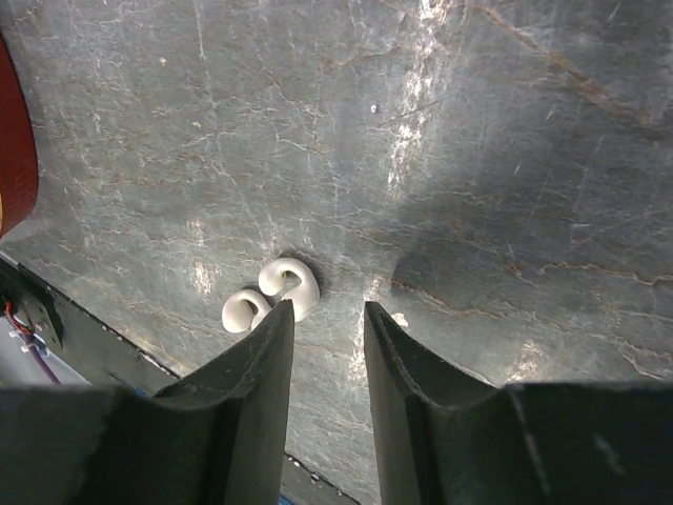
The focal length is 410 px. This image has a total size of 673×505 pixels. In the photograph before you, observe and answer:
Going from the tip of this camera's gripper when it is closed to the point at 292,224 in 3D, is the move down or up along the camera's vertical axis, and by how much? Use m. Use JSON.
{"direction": "up", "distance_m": 0.032}

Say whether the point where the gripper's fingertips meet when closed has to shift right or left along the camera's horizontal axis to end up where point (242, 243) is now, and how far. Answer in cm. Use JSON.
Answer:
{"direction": "left", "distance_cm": 4.0}

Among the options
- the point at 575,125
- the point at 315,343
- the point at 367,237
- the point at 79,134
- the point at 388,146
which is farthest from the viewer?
the point at 79,134

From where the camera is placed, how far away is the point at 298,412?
9.10 inches

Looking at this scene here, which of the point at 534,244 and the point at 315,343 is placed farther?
the point at 315,343

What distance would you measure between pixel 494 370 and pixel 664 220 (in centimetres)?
7.2

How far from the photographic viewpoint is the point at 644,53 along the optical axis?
8.6 cm

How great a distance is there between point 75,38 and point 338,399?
0.677ft

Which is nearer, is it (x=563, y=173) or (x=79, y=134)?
(x=563, y=173)

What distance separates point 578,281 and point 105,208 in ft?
0.787

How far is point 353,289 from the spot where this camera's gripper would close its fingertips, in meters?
0.018

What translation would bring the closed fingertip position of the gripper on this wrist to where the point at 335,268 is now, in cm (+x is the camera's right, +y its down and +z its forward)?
(0.3, -1.5, 1.4)

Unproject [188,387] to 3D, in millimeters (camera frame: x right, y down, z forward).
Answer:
(-27, 24, 74)

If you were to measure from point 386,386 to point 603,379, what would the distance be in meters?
0.080

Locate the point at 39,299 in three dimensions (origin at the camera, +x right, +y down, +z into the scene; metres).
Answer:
(-0.260, 0.040, 0.358)

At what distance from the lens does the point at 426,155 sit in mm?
121

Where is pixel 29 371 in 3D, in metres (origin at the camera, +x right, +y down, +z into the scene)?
(-0.413, 0.161, 0.552)

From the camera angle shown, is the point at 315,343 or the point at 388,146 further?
the point at 315,343

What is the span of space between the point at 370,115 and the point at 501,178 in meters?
0.043

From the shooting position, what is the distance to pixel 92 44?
6.98 inches

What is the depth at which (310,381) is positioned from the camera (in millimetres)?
209

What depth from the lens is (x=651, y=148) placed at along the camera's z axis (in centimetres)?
9.3

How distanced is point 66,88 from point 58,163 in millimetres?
59

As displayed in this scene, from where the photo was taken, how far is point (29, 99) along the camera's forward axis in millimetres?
227

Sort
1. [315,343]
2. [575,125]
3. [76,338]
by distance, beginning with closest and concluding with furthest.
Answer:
[575,125] → [315,343] → [76,338]

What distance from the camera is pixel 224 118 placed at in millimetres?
157

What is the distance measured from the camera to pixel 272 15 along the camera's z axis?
0.126 meters
